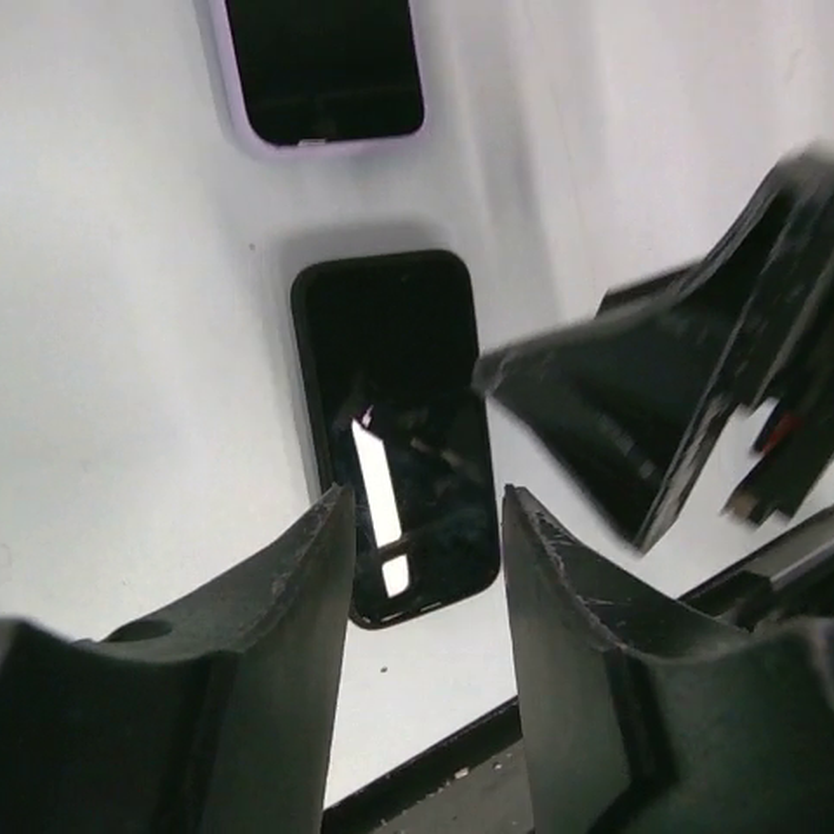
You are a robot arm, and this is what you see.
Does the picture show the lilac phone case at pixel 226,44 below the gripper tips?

no

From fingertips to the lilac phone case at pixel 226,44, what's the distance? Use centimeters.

17.3 cm

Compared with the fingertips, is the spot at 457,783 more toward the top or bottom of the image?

bottom

